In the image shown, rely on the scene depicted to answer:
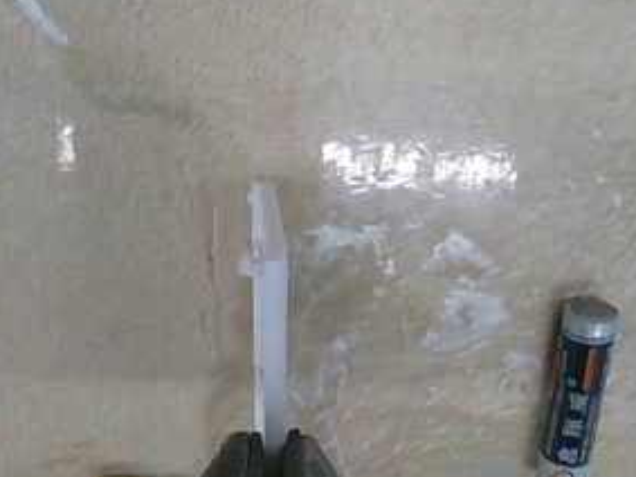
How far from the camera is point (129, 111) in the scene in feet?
0.460

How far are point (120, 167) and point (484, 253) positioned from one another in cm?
6.5

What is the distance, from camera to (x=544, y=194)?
156mm

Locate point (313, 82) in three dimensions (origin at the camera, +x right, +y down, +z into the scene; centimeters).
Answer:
(-0.1, -2.4, 14.2)

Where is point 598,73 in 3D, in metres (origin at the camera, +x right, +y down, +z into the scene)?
(0.045, -0.026, 0.148)

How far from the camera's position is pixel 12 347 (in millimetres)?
155

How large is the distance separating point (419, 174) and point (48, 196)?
0.061 meters

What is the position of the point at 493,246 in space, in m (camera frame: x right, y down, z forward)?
(0.031, 0.002, 0.159)

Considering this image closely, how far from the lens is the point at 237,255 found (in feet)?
0.501

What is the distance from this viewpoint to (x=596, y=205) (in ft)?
0.519

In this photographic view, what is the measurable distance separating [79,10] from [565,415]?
0.111 meters

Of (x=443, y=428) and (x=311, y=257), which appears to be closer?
(x=311, y=257)

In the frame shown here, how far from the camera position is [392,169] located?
0.492 ft

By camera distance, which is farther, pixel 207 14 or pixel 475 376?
pixel 475 376

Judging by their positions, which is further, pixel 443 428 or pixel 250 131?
pixel 443 428

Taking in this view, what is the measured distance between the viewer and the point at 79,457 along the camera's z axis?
0.548 ft

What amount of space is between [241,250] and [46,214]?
0.108ft

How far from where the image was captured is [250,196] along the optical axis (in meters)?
0.149

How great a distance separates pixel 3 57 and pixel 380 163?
6.1 cm

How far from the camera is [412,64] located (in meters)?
0.143

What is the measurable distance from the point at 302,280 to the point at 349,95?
0.109 ft
